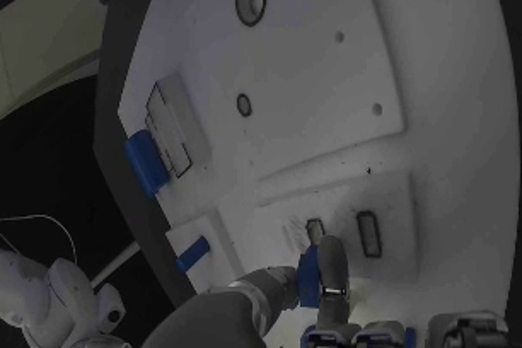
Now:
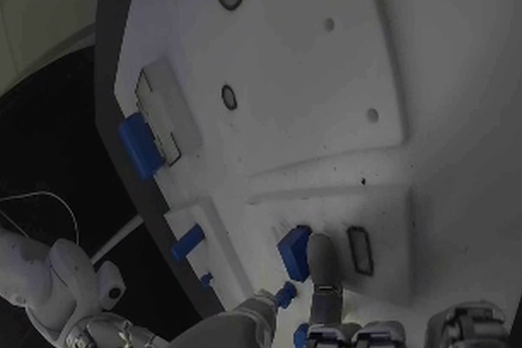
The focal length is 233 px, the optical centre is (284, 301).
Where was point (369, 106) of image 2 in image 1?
[374, 101]
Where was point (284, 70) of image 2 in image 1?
[297, 76]
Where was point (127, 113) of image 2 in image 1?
[131, 132]
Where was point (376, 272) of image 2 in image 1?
[384, 253]
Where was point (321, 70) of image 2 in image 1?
[331, 74]
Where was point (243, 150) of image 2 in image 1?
[255, 154]
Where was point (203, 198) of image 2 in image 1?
[210, 210]
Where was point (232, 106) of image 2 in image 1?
[247, 113]
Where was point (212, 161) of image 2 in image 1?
[221, 170]
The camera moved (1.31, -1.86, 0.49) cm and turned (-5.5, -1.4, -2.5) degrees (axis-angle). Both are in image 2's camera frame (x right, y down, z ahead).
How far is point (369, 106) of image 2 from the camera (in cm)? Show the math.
In image 1: (374, 101)
Lens distortion: too large to triangulate
Depth by eye: about 7.0 cm
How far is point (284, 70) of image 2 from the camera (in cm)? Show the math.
In image 1: (297, 76)
Lens distortion: too large to triangulate
Depth by eye: about 8.2 cm
